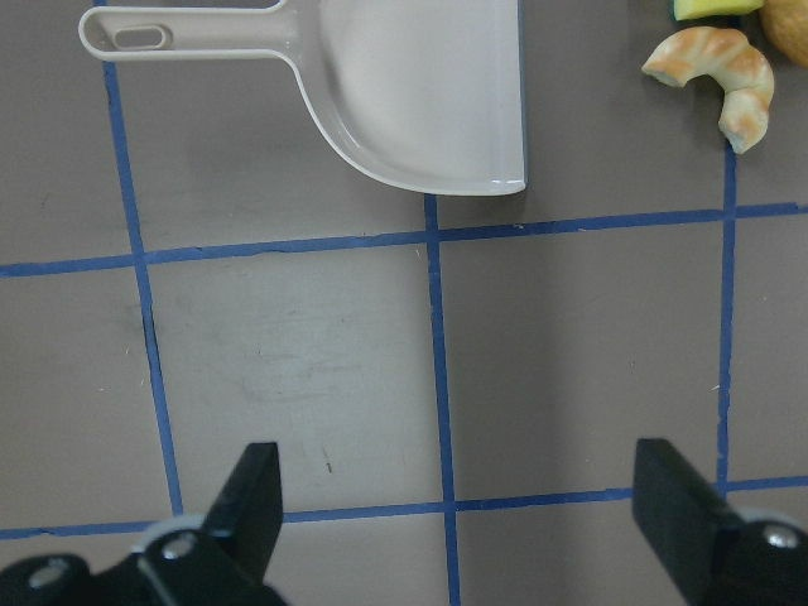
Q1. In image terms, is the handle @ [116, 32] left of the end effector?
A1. Yes.

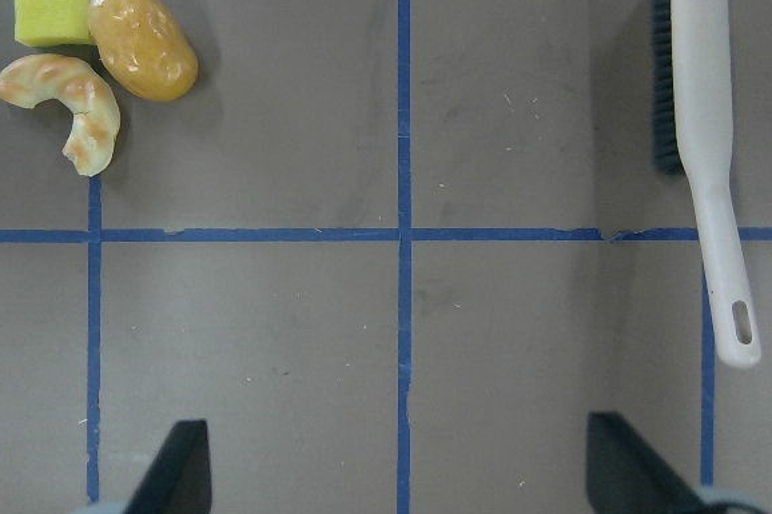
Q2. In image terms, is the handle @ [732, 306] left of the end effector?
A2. No.

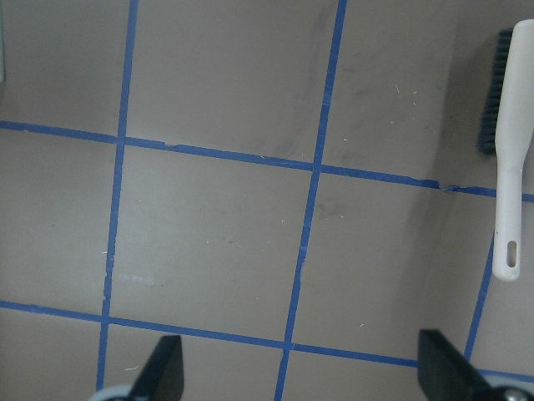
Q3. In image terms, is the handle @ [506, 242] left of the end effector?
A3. No.

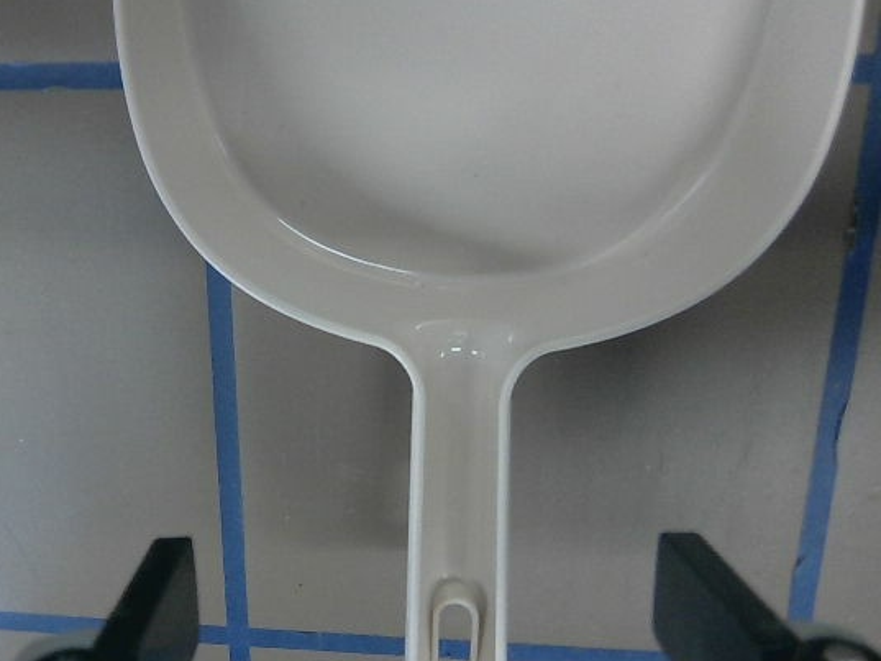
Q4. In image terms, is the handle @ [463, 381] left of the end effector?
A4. No.

